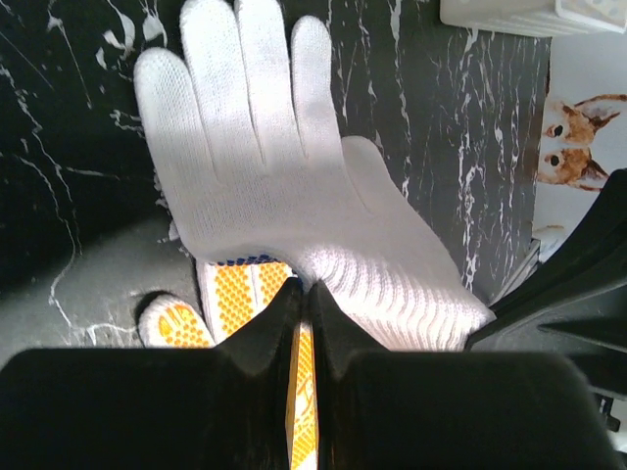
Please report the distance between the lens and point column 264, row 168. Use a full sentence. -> The estimated depth of point column 264, row 168 from the camera is 183 millimetres.
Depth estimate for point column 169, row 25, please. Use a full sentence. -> The distance between the camera and point column 169, row 25 comes out to 151 millimetres.
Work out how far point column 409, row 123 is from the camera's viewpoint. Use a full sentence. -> Point column 409, row 123 has a depth from the camera of 292 millimetres.
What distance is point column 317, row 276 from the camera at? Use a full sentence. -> Seen from the camera, point column 317, row 276 lies at a depth of 151 millimetres.
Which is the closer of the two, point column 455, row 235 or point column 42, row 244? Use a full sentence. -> Of point column 455, row 235 and point column 42, row 244, the camera is closer to point column 42, row 244.
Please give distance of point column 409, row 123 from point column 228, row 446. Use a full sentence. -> A string stretched from point column 409, row 123 to point column 228, row 446 would measure 289 millimetres.
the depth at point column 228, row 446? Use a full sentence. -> The distance between the camera and point column 228, row 446 comes out to 40 millimetres.
